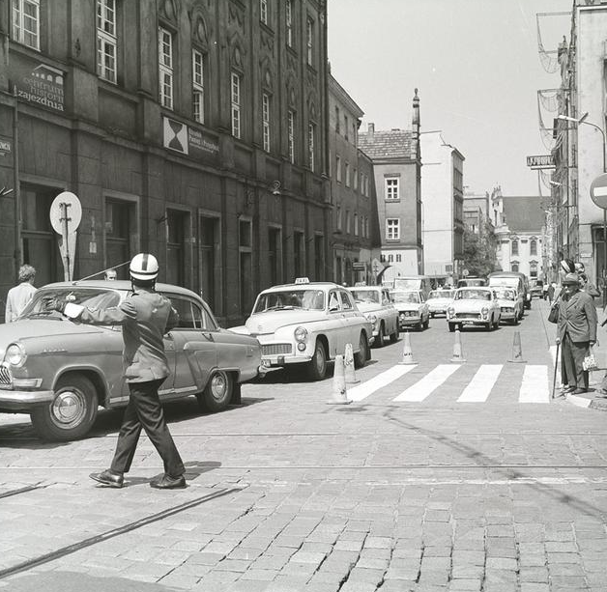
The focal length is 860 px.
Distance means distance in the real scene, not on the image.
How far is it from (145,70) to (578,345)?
44.2 ft

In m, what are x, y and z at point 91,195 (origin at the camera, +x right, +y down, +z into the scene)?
(-4.53, -2.15, 18.37)

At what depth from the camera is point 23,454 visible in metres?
8.57

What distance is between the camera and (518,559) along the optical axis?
481 centimetres

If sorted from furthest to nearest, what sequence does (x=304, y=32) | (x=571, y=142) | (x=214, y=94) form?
1. (x=571, y=142)
2. (x=304, y=32)
3. (x=214, y=94)

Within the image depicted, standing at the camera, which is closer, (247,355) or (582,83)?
(247,355)

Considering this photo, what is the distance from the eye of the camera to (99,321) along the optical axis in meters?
6.75

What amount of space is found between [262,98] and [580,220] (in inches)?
848

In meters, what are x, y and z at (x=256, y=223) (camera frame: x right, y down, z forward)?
(-1.60, -2.47, 29.24)

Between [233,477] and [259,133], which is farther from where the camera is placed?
[259,133]

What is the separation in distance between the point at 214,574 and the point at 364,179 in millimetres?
55427

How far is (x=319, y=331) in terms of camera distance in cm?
1591

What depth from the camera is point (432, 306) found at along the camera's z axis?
4127 cm

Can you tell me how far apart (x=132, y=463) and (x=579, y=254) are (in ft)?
132

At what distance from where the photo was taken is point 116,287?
10.4 meters

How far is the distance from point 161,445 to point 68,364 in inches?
110

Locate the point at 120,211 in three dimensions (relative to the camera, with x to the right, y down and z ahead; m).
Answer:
(-4.38, -2.01, 20.56)

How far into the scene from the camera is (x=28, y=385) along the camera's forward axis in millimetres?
8757

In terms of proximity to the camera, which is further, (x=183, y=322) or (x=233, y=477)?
(x=183, y=322)

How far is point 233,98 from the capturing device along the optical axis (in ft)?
91.5

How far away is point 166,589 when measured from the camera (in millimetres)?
4396

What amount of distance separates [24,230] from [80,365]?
26.3 feet

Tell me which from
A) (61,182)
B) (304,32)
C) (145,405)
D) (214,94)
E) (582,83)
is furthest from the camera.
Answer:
(582,83)
